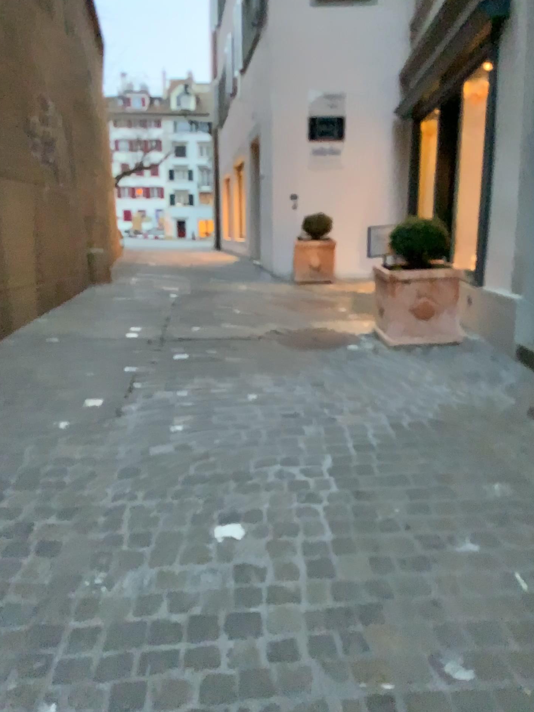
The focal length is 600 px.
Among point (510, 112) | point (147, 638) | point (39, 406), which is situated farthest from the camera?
point (510, 112)

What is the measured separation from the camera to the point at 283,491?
7.90 ft

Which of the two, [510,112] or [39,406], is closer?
[39,406]

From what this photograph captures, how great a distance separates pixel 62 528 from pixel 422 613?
4.20 feet

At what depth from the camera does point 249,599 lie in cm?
179

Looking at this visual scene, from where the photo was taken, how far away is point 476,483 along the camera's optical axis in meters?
2.43

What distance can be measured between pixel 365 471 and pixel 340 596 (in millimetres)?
812

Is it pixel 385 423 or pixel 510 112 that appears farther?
pixel 510 112

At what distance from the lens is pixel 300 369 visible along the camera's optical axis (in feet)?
12.9

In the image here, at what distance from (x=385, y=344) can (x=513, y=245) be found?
44.6 inches

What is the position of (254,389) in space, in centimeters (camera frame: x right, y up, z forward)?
(-7, -20, 357)

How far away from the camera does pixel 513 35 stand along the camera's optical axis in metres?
4.04

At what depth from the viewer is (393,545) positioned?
204 cm

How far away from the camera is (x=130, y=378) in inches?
151

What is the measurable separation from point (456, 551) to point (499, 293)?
9.29 ft

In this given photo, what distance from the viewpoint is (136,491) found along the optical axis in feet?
7.99

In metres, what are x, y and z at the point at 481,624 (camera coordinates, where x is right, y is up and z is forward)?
(0.60, -0.75, 1.68)

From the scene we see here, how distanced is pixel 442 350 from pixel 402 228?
1.00 m

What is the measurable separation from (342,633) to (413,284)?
3.08 metres

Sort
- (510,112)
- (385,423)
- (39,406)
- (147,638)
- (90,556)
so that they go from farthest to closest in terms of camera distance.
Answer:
(510,112)
(39,406)
(385,423)
(90,556)
(147,638)

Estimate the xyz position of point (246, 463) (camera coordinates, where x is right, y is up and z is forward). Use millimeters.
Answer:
(-90, -476, 2650)

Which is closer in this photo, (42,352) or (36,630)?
(36,630)

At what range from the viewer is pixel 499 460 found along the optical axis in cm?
260
